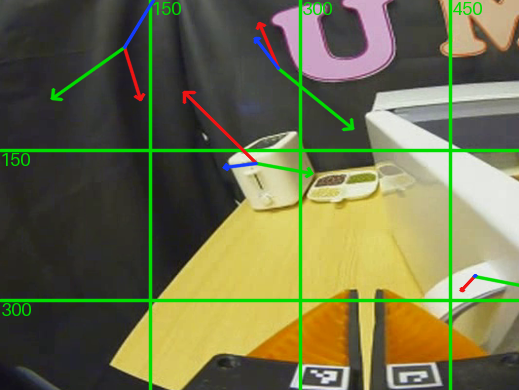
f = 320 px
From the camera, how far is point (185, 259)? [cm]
86.1
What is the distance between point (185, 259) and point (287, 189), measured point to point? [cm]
39.8
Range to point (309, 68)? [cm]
71.2
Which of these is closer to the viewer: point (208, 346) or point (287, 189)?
point (208, 346)
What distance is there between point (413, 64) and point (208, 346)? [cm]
75.9
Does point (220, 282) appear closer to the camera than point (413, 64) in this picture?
Yes
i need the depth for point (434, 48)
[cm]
56.7
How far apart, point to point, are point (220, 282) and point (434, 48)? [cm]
72.5
